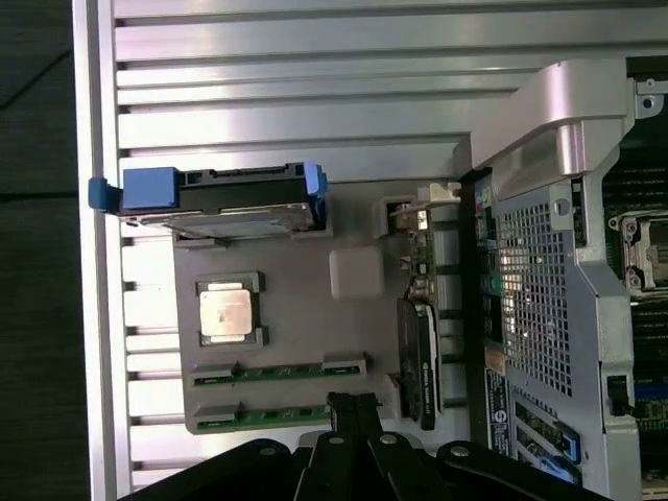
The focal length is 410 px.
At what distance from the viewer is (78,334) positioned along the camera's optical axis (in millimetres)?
1185

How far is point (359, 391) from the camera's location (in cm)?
35.5

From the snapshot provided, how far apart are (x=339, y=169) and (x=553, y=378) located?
0.23m

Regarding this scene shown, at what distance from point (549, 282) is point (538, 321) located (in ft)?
0.10

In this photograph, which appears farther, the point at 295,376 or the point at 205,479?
the point at 295,376

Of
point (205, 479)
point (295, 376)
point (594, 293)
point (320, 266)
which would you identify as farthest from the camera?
point (320, 266)

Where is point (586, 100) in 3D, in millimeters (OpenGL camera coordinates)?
(126, 77, -203)

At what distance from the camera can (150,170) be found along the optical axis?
0.21 meters

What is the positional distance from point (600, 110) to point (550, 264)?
8.7 cm

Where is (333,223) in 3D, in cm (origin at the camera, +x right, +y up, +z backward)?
(0.0, 2.8, -36.1)

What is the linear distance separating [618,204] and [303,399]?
32.1cm

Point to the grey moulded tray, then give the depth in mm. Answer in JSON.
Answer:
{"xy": [303, 312], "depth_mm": 358}

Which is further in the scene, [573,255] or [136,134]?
[136,134]

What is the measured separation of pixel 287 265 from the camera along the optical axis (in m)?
0.36

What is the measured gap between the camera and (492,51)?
0.38 meters

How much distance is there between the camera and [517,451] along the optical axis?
1.113ft

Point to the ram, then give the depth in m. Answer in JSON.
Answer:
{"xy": [283, 368], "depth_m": 0.349}

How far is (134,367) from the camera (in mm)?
364

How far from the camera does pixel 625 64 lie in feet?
0.66
